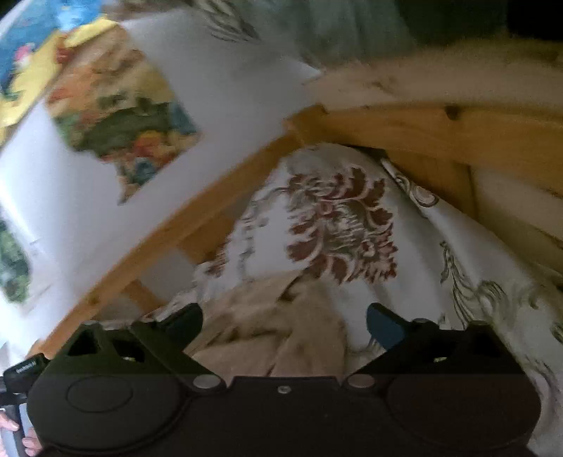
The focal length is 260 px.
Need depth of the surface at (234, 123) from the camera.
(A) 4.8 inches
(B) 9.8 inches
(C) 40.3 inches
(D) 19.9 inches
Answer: D
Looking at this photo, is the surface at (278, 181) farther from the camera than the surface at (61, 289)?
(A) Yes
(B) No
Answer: B
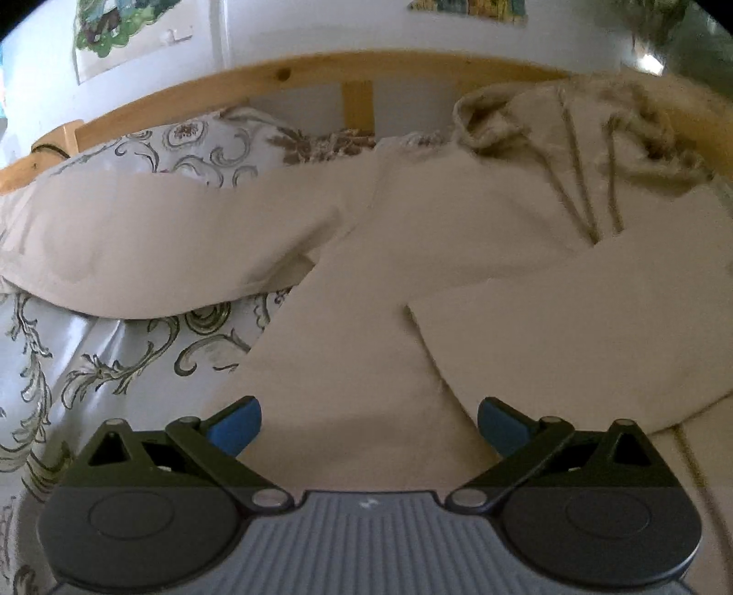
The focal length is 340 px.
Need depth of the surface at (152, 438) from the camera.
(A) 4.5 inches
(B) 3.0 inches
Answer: B
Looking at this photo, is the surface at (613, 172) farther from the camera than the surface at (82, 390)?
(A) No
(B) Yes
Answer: B
